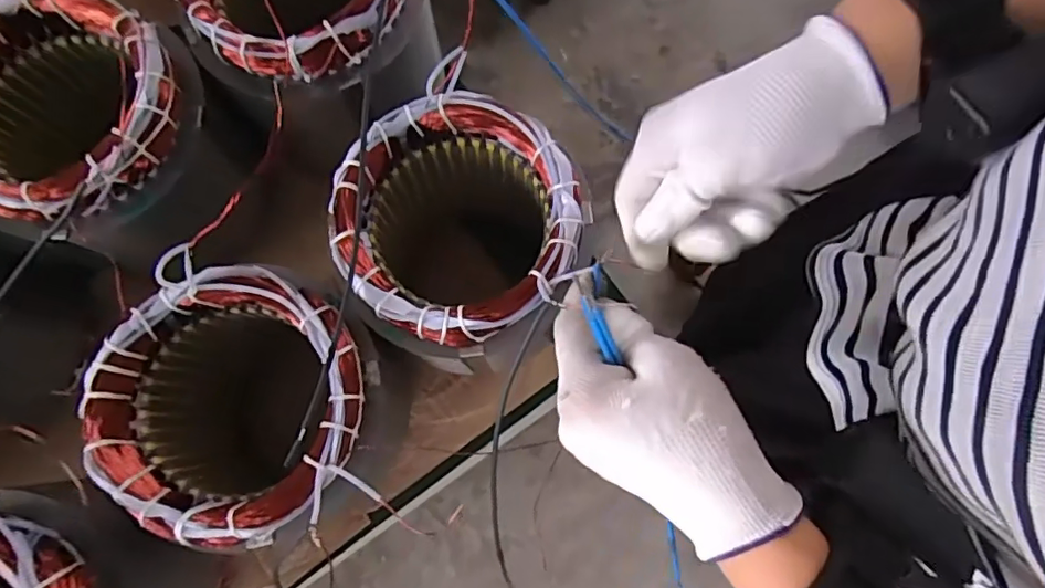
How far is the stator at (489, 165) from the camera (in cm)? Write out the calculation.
Edge pixels: (534, 118), (381, 336)
Physical size ≈ 17.7 cm
Size in the image = √((534 - 381)² + (336 - 118)²) = 266 px
Focal length ≈ 620 px
Distance from the camera = focal length × physical size / size in the image = 620 × 17.7 / 266 = 41.3 cm
